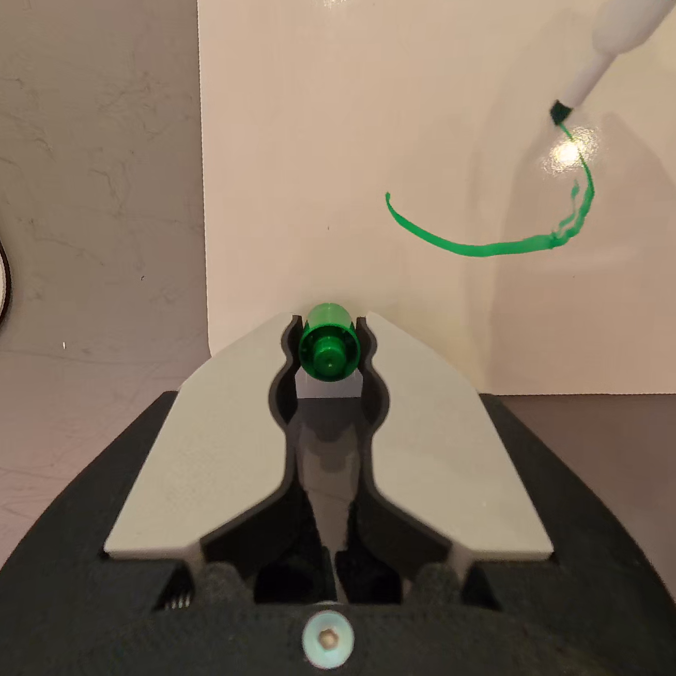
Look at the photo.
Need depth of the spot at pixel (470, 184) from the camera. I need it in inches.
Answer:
5.8 in.
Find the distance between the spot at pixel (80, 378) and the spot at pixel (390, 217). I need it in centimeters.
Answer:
12.4 cm.
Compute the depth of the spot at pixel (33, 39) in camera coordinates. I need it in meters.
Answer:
0.144 m.
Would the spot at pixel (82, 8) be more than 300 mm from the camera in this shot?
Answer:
No.
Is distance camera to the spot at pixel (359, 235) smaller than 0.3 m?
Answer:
Yes.
